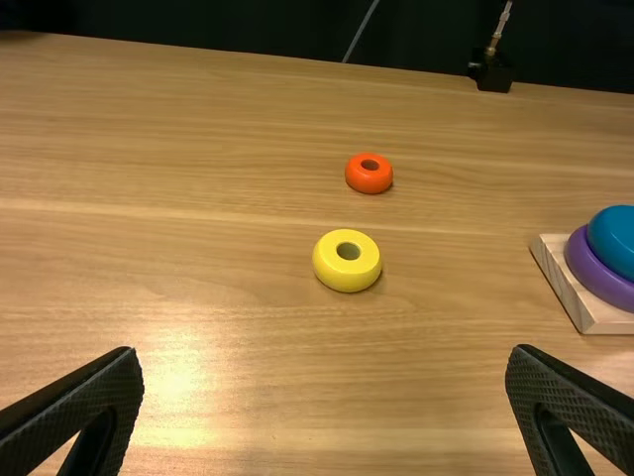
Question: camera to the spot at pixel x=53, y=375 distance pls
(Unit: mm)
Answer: 203 mm.

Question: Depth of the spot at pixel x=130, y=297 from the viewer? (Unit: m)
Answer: 0.242 m.

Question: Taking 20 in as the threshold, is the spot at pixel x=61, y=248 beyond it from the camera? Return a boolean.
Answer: False

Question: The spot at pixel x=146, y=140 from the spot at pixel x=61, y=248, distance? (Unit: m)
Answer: 0.145 m.

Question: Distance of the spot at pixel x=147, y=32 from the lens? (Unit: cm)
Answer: 62.3 cm.

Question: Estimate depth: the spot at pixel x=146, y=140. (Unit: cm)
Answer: 36.9 cm.

